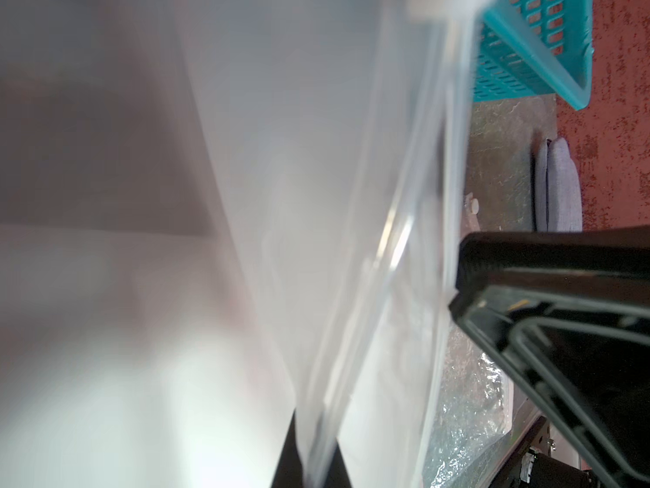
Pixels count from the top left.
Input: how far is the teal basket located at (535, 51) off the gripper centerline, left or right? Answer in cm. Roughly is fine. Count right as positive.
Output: 12
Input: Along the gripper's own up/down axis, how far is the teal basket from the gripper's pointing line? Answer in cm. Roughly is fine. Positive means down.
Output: -11
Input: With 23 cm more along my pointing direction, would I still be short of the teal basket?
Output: No.
